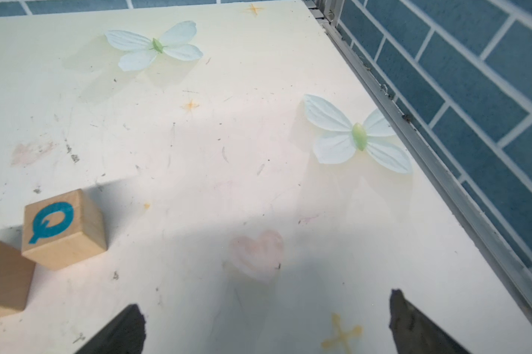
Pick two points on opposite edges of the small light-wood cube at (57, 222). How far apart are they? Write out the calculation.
Actual size ≈ 3.9 cm
Edges: (50, 198), (71, 264)
Size in pixels = √((71 − 50)² + (264 − 198)²) = 69 px
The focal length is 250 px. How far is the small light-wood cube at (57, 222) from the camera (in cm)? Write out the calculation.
Depth = focal length × actual size / size in pixels = 250 × 3.9 / 69 = 14.1 cm
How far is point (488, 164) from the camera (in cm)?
24.1
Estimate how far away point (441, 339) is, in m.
0.07
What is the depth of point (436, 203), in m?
0.20
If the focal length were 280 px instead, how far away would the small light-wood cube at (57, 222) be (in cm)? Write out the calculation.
Depth = focal length × actual size / size in pixels = 280 × 3.9 / 69 = 15.8 cm
